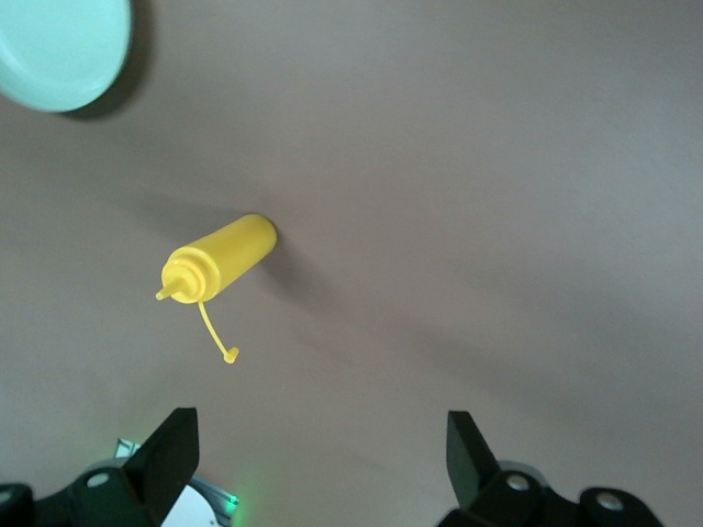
* **the yellow squeeze bottle at (201, 268) vertical alignment error from the gripper axis, hand camera (cm):** up: 3.7
* **the yellow squeeze bottle at (201, 268) offset from fingertips along pointing direction (cm):** 17.7
* **the yellow squeeze bottle at (201, 268) sideways correction (cm):** left: 10.8
